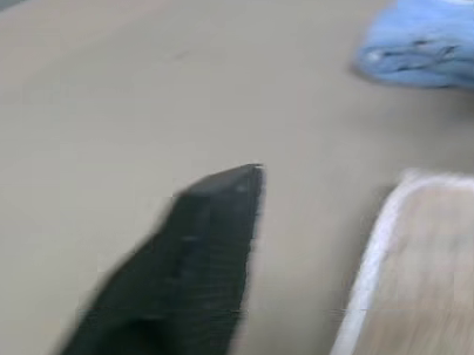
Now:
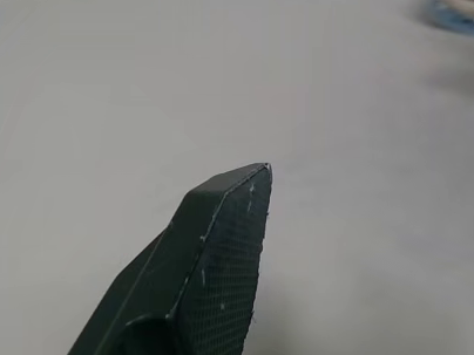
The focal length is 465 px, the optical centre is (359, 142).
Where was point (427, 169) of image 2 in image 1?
[426, 328]
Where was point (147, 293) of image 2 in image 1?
on the gripper
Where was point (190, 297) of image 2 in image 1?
on the gripper
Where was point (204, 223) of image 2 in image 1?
on the gripper
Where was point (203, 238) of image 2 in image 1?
on the gripper
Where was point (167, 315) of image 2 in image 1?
on the gripper
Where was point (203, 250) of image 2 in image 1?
on the gripper
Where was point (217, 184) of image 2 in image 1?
on the gripper
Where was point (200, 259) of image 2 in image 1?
on the gripper
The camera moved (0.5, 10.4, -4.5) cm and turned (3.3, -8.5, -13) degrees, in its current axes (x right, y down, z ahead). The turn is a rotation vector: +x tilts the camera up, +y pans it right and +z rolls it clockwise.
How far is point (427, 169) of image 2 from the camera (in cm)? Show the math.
Match in image 1: (426, 328)
Lens distortion: small
With the camera's turn undone = (426, 328) rotated by (-3.3, 8.5, 13) degrees = (451, 384)
Parallax in y = 384 - 169 = 215 px
Pixels from centre = 384 - 142 = 242 px
Depth = (focal length * move down - pixels from centre * move ahead) / parallax = (465 * 10.4 - 242 * (-4.5)) / 215 = (4836 - (-1089)) / 215 = 5925 / 215 = 27.6 cm
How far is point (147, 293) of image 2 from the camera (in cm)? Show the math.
Match in image 1: it moves with the camera, so can't triangulate
Estimated depth ~ 6.1 cm
